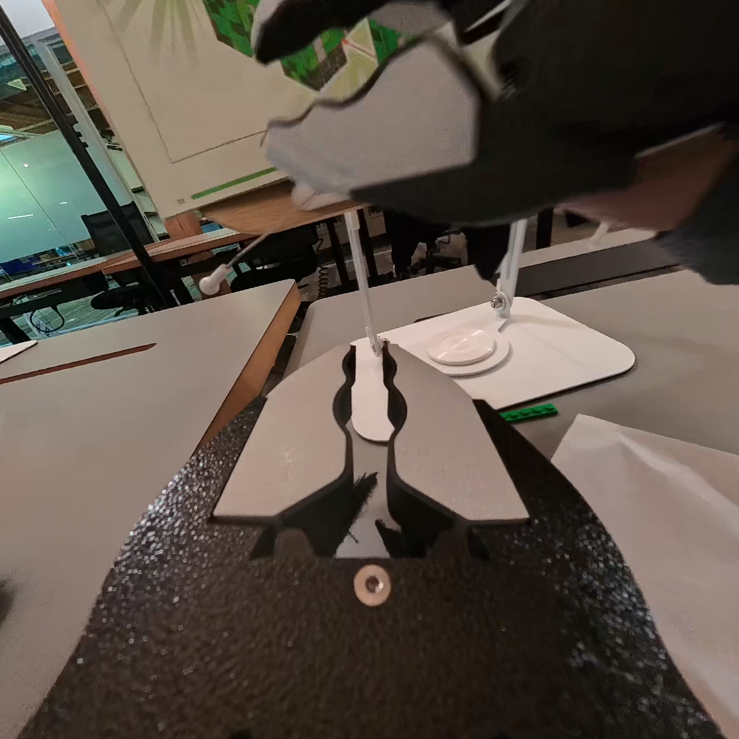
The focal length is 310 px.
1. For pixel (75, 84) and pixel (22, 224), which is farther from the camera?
pixel (22, 224)
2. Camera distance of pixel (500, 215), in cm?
approx. 7.8 cm
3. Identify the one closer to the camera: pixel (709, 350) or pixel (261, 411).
pixel (261, 411)
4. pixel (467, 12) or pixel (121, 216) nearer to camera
pixel (467, 12)
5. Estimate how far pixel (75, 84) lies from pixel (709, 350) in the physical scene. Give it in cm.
approx. 486.1 cm
